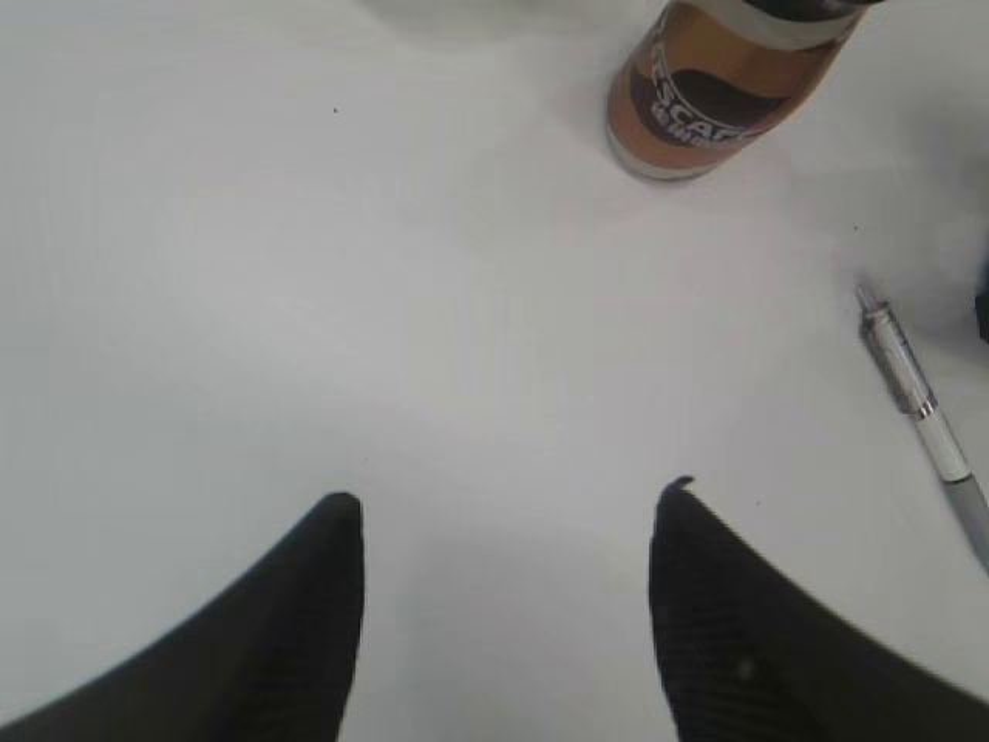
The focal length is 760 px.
How far does the coffee bottle at (719, 78) sit to either side of the jaws? -> Looks like 6.9 centimetres right.
Is the gripper currently to the right of the pen at (926, 436), so that it must move left? -> nope
Project the fingertip-to-coffee bottle at (719, 78) vector onto the approach axis: how long is it? -> Roughly 16.0 centimetres.
What is the projected distance from the fingertips to the pen at (926, 436) along the approach direction? -> 20.1 centimetres ahead.
